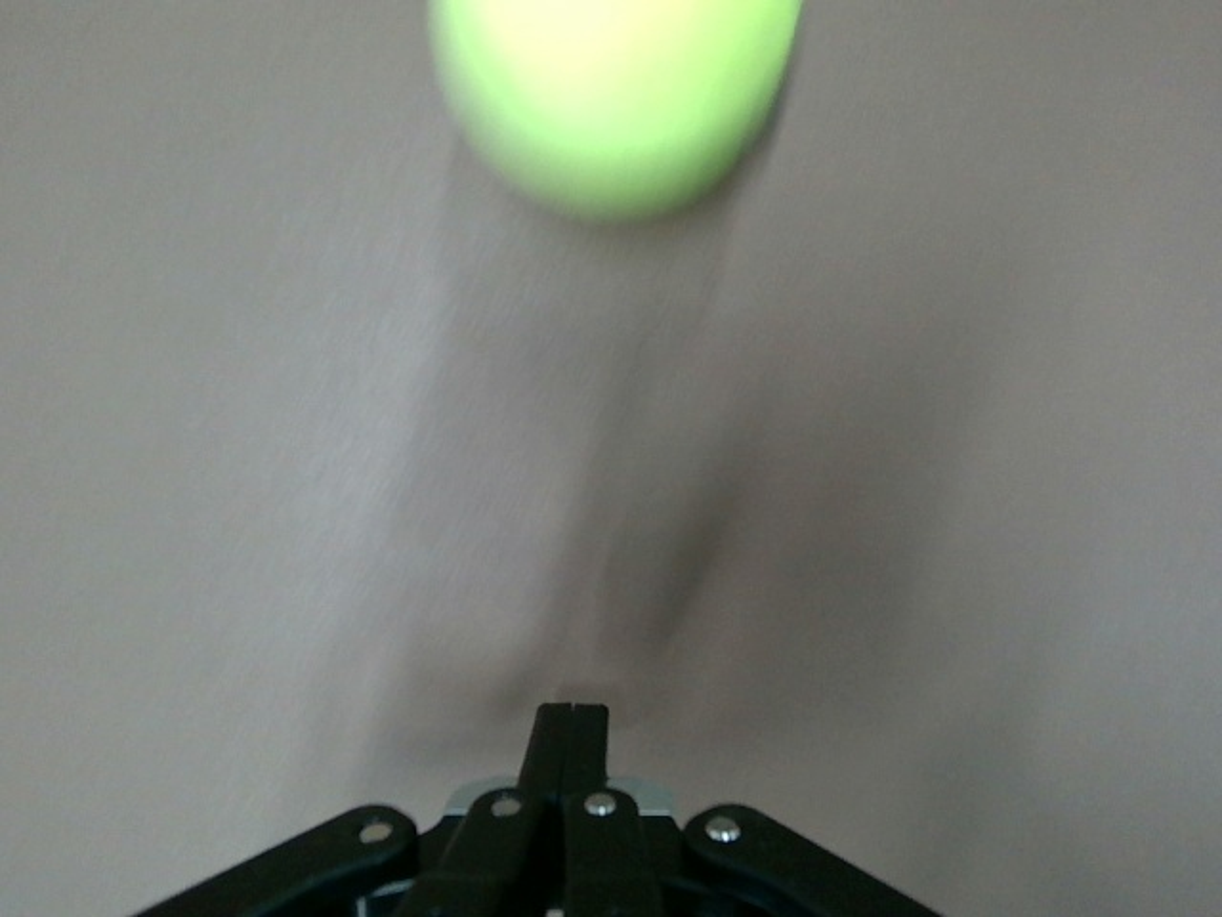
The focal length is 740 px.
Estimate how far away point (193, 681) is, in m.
0.164
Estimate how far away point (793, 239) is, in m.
0.167
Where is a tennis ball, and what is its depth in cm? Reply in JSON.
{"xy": [611, 98], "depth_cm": 15.0}
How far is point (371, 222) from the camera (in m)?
0.161
